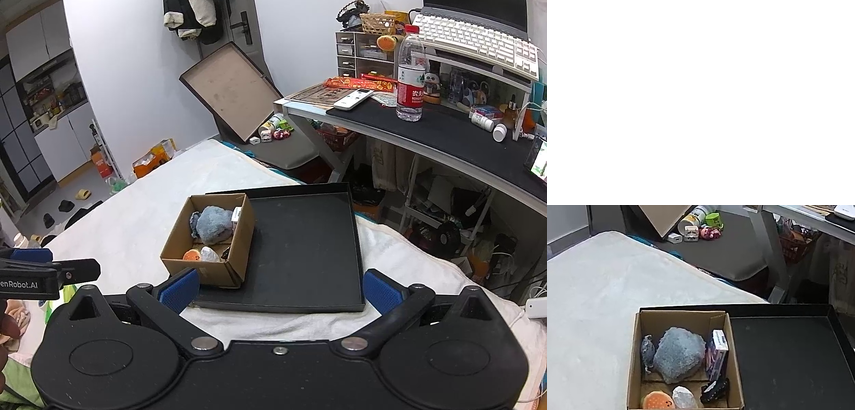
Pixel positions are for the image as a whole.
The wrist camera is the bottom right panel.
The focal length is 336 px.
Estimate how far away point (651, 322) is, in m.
0.521
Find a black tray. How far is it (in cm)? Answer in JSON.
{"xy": [790, 385], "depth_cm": 54.2}
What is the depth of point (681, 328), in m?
0.530
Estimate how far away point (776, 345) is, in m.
0.604
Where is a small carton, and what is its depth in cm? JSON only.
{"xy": [717, 352], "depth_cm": 48.7}
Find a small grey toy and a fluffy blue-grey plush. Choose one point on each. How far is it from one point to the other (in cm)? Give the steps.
Small grey toy: pixel (647, 350), depth ~ 50.2 cm
Fluffy blue-grey plush: pixel (680, 354), depth ~ 47.8 cm
Gap in the image plane ~ 5.3 cm
Depth gap = 50.2 - 47.8 = 2.4 cm
Distance = sqrt(gap in the image plane**2 + depth gap**2) = sqrt(5.3**2 + 2.4**2) = 5.8 cm
